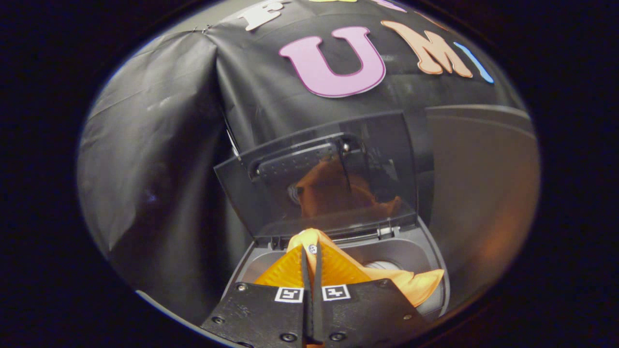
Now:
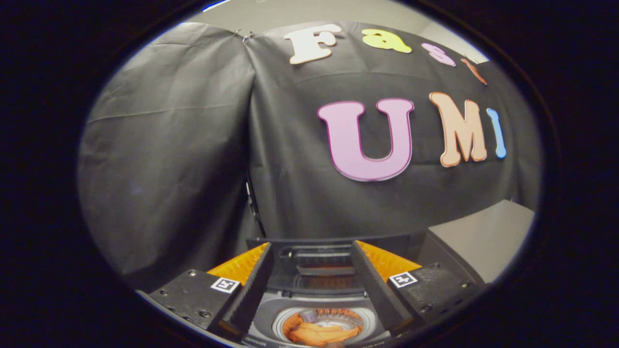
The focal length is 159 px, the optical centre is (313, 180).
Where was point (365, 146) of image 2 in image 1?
[333, 66]
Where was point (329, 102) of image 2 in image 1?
[287, 43]
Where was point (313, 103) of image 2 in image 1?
[274, 49]
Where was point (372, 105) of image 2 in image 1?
[328, 35]
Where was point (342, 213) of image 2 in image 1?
hidden
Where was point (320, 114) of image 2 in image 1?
[281, 53]
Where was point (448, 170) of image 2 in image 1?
[434, 79]
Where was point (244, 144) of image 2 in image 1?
[217, 95]
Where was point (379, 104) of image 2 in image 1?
[334, 33]
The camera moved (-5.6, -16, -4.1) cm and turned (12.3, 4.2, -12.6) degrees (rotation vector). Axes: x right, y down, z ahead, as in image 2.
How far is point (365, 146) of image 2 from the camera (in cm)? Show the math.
In image 1: (333, 66)
Lens distortion: too large to triangulate
Depth by eye ≈ 46.0 cm
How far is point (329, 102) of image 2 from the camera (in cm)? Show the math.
In image 1: (287, 43)
Lens distortion: too large to triangulate
Depth by eye ≈ 45.6 cm
